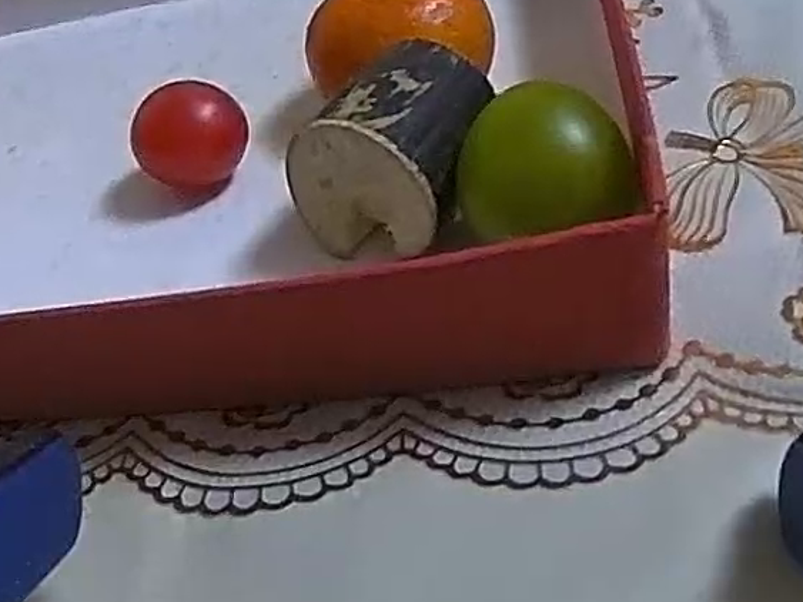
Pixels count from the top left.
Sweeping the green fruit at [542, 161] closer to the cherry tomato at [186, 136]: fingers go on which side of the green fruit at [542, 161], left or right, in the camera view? Right.
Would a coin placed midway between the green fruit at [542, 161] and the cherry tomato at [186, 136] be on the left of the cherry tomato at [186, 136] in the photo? No.
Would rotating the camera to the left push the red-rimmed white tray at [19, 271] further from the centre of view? No.
